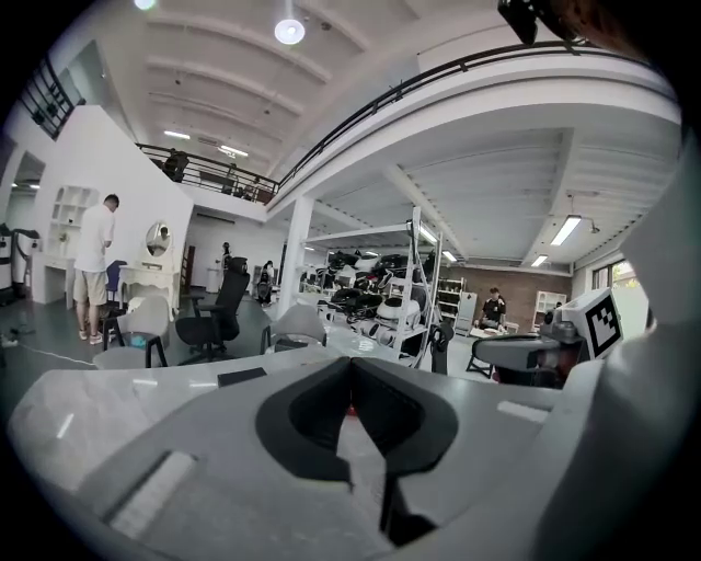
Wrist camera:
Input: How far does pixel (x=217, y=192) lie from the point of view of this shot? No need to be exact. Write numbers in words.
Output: three hundred forty-nine centimetres
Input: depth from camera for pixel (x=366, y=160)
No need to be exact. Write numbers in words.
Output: one hundred fifty-nine centimetres
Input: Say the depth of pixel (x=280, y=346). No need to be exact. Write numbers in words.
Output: one hundred twenty centimetres
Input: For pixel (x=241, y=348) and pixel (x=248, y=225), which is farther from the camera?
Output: pixel (x=248, y=225)
